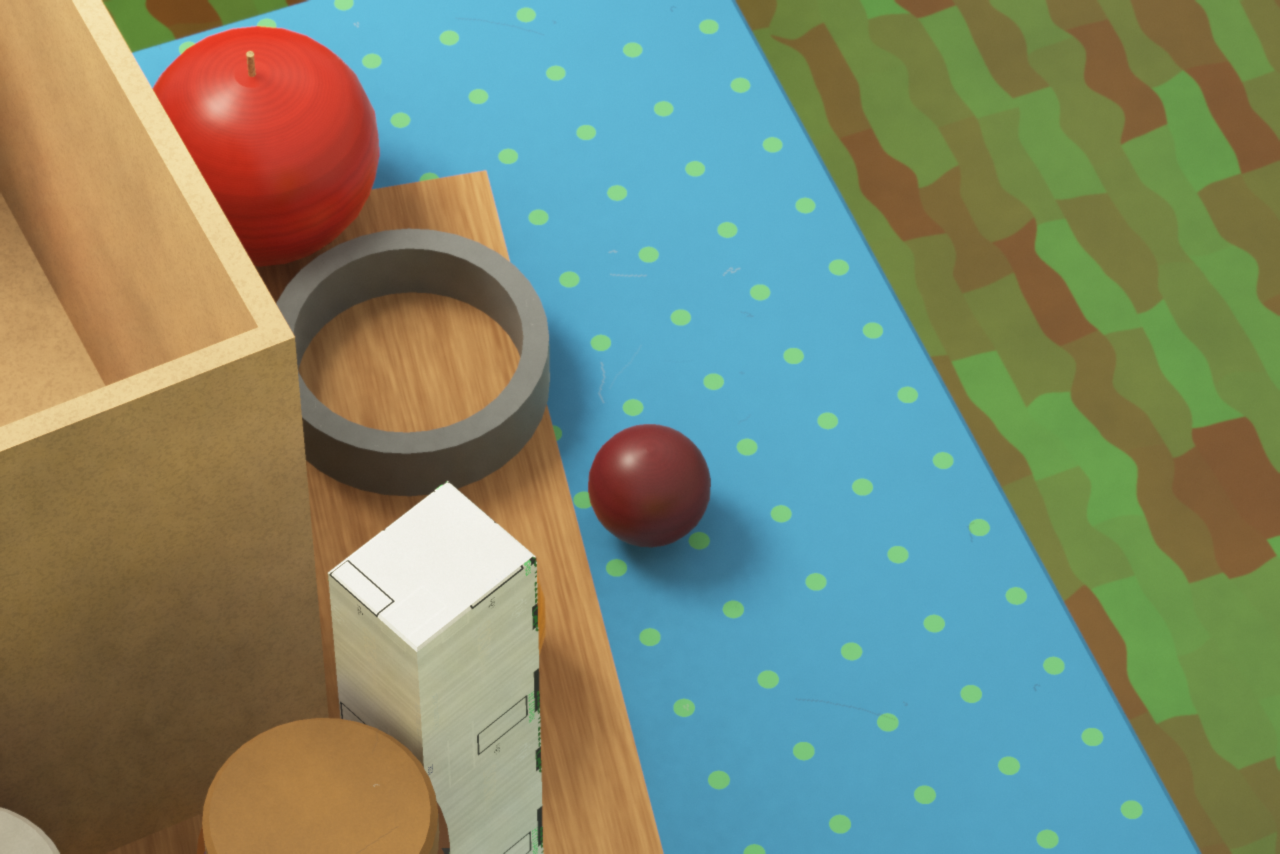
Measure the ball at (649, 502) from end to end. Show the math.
Actual size ≈ 3.9 cm
Edges: (649, 424), (649, 546)
Size in the image = 546 − 424 = 122 px
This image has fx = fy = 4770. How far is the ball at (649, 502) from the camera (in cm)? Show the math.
Distance from the camera = focal length × actual size ÷ size in the image = 4770 × 3.9 ÷ 122 = 152.5 cm
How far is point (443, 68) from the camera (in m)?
1.671
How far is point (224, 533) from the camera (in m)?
1.381
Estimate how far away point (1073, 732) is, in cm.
151.0
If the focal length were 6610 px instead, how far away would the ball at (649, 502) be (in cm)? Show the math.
Distance from the camera = focal length × actual size ÷ size in the image = 6610 × 3.9 ÷ 122 = 211.3 cm
